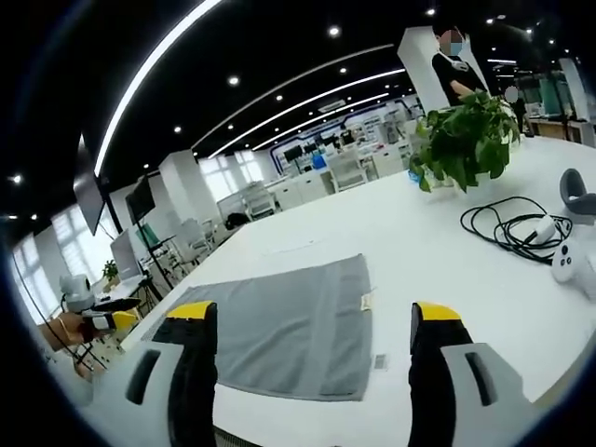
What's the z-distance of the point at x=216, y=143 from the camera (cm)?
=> 525.7cm
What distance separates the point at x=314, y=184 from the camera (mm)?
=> 2912mm
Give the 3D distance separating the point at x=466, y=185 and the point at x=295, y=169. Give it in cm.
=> 599.4cm
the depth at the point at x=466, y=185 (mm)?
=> 364mm
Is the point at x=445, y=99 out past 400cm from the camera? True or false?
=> false
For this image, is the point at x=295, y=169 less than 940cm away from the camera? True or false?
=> true
